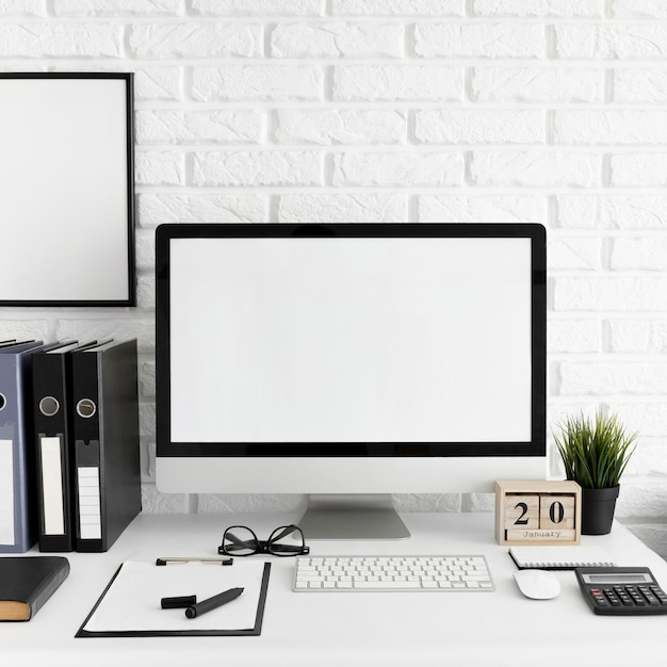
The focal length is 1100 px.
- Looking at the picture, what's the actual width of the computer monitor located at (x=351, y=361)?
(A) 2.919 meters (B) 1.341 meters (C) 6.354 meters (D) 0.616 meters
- D
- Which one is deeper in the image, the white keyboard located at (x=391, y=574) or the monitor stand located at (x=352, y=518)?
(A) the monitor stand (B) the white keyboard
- A
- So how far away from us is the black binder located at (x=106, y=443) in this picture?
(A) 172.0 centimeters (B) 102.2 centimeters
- A
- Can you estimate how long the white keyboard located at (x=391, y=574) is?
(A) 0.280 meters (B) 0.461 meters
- A
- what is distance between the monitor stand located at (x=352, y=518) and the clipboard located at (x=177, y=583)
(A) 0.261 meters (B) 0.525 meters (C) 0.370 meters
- C
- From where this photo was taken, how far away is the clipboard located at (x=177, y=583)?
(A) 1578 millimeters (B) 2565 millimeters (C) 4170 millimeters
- A
